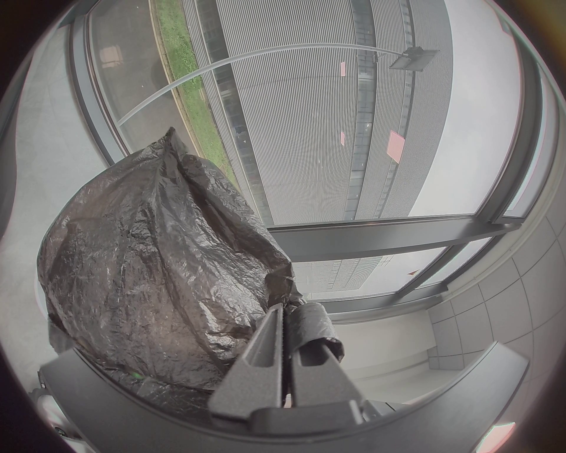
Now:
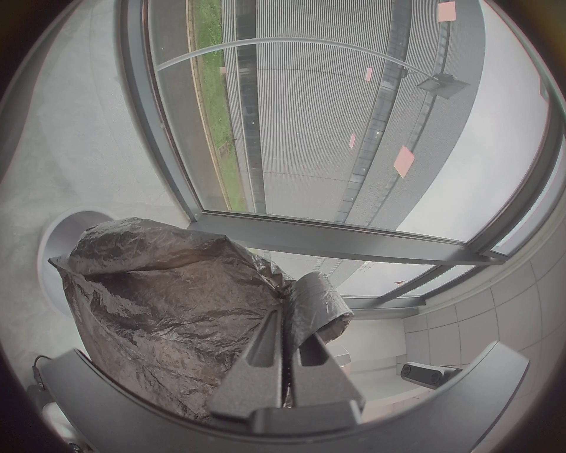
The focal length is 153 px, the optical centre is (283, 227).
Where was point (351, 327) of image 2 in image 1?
[372, 328]
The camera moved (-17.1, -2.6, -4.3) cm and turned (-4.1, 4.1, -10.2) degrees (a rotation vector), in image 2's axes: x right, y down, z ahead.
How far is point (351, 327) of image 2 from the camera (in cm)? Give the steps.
Same point in image 1: (372, 328)
Lens distortion: too large to triangulate
Depth ≈ 201.5 cm
